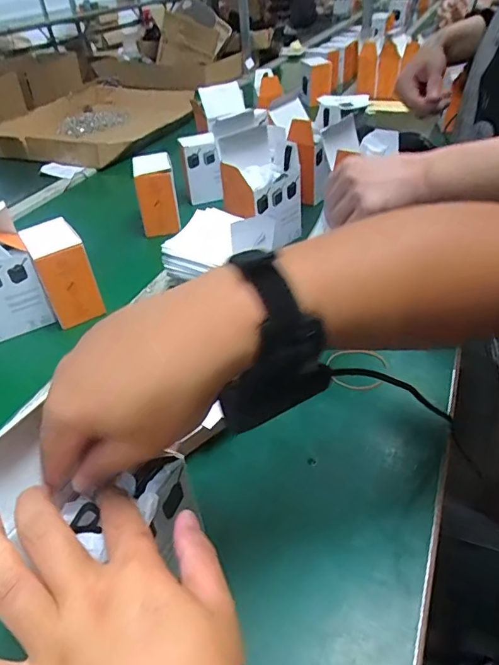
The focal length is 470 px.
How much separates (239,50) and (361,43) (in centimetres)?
42.4

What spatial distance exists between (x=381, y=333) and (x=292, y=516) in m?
0.199

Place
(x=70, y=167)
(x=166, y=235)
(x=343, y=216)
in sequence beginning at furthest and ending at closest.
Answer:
1. (x=70, y=167)
2. (x=166, y=235)
3. (x=343, y=216)

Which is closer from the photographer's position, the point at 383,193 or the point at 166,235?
the point at 383,193

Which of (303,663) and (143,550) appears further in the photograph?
(303,663)

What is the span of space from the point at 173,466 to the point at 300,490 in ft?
0.506

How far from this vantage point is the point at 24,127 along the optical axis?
121.2 centimetres

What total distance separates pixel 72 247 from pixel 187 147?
34.5 centimetres

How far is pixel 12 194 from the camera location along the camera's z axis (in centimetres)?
109.7

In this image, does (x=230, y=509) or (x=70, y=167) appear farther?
(x=70, y=167)

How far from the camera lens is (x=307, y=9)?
217.9 cm

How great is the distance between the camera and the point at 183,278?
1.969 ft

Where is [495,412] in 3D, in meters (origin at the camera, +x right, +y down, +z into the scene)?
(0.425, 0.139, 0.804)

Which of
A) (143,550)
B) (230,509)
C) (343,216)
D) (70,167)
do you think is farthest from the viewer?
(70,167)

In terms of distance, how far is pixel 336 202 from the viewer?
50.9 centimetres

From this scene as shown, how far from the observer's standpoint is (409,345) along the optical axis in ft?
0.992

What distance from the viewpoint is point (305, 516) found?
0.399 m

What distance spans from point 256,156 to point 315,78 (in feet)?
2.378

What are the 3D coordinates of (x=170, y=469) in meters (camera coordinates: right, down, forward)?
(-0.052, 0.090, 0.307)

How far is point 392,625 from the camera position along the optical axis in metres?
0.325

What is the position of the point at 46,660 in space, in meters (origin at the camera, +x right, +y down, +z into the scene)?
(-0.089, 0.145, 0.206)

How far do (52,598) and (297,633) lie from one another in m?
0.190

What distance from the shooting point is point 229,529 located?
0.387 m
